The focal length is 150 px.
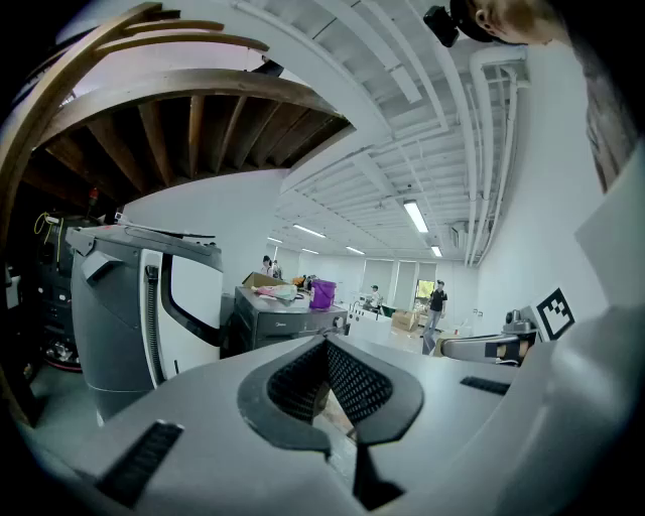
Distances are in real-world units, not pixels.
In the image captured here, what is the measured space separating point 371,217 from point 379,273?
2.001 m

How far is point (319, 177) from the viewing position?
7.490ft

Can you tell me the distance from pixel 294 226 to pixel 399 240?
9.358ft

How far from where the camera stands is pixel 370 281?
453.2cm

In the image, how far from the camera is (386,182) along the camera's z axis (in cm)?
193.4

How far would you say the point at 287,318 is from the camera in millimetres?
662

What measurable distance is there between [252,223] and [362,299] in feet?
11.905

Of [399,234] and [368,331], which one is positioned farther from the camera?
[399,234]

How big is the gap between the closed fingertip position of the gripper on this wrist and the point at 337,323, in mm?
825

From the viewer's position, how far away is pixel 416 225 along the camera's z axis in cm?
236.4

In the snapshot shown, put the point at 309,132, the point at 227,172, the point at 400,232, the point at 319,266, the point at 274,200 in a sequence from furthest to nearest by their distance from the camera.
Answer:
1. the point at 319,266
2. the point at 400,232
3. the point at 274,200
4. the point at 227,172
5. the point at 309,132

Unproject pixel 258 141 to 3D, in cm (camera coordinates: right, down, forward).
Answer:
(-66.3, -123.8, 126.3)

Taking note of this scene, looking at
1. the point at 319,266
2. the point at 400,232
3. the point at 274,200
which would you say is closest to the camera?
the point at 274,200

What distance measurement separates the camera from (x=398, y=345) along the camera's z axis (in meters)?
2.953

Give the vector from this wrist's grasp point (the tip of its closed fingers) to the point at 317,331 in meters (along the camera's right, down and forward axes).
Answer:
(-0.035, 0.319, 0.667)

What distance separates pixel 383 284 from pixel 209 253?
14.849 feet

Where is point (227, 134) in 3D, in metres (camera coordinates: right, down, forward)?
(-0.750, -1.000, 0.873)

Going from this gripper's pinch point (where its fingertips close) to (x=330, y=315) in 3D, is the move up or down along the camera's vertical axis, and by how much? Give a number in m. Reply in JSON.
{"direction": "down", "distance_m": 0.257}

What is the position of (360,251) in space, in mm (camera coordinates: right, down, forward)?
(1147, -316, 4608)

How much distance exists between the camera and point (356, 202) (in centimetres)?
278.0

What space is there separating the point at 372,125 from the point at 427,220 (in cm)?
228.7

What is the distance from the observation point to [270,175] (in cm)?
189.7

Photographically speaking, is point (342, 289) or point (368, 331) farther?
point (342, 289)

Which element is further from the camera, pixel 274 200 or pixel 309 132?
pixel 274 200

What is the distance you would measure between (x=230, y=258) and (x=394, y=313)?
14.910 ft

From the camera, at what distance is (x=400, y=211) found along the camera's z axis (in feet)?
7.778

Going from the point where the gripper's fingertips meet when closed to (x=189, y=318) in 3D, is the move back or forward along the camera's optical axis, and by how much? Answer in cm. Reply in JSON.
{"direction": "forward", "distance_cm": 37.6}
